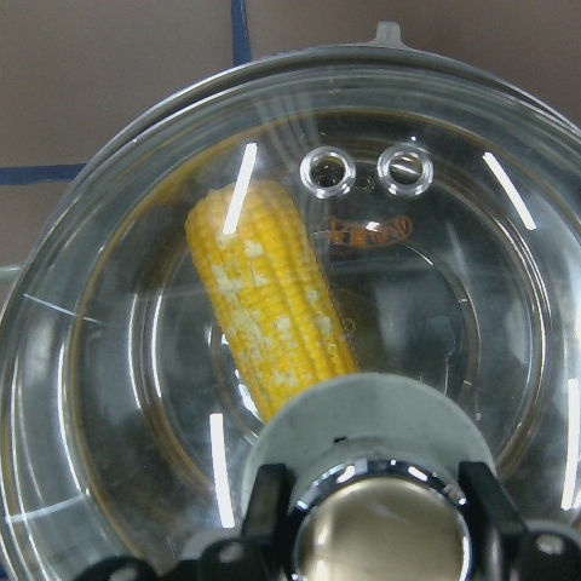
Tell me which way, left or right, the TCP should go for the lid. Right
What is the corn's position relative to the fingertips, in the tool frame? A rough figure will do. Left 4 cm, up 6 cm, forward 7 cm
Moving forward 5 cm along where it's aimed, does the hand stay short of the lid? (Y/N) Y
